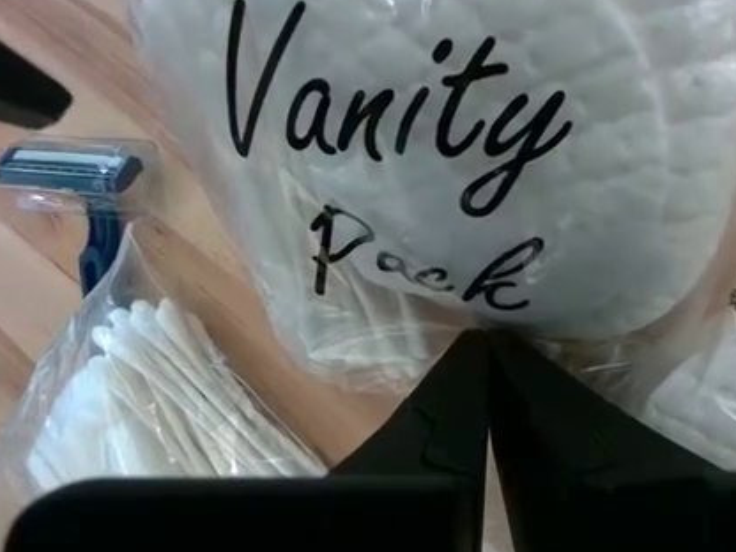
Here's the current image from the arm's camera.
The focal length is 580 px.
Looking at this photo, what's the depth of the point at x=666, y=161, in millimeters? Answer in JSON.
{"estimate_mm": 58}
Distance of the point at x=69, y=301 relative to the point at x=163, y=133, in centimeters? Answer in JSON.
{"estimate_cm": 7.3}
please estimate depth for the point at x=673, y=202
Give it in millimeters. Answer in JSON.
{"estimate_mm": 61}
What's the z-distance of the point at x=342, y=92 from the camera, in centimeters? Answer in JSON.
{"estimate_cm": 6.6}
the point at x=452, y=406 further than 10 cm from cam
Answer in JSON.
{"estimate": false}
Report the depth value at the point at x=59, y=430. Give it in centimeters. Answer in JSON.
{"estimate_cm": 16.4}
